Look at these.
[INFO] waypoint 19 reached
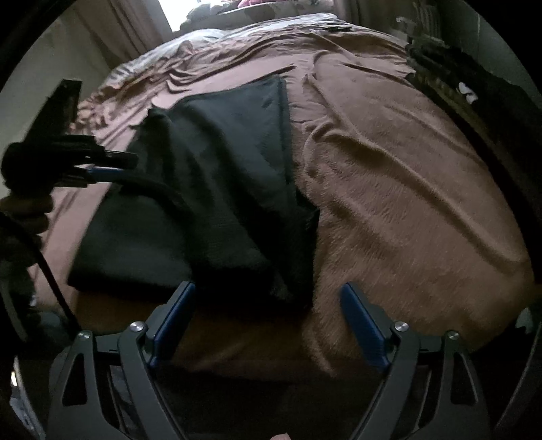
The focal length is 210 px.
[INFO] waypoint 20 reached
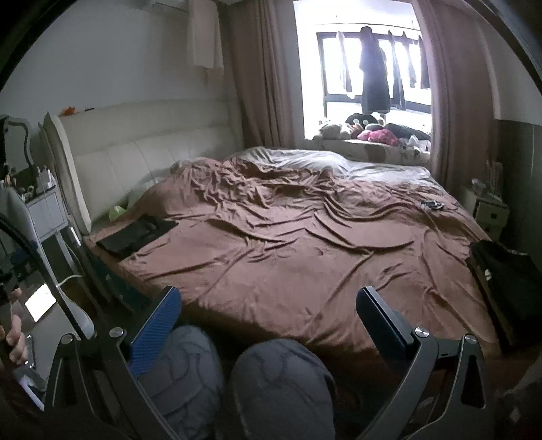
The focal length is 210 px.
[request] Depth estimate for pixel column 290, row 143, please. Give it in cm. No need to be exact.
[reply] It's 173 centimeters away.
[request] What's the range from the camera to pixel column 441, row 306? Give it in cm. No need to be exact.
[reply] Its depth is about 28 centimeters.
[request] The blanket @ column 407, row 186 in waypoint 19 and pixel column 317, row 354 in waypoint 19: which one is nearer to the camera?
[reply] Pixel column 317, row 354 in waypoint 19 is the nearer one.
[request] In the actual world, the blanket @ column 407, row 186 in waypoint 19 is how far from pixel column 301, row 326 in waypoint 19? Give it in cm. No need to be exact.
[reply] 13 centimeters
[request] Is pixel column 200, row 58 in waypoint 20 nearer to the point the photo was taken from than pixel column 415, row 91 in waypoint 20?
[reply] Yes.
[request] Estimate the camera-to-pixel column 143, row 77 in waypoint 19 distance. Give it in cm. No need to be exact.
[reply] Roughly 53 centimeters.
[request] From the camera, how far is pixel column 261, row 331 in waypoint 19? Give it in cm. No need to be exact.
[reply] 12 centimeters or so.
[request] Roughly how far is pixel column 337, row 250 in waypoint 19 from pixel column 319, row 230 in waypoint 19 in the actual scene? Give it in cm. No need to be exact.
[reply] roughly 2 centimeters
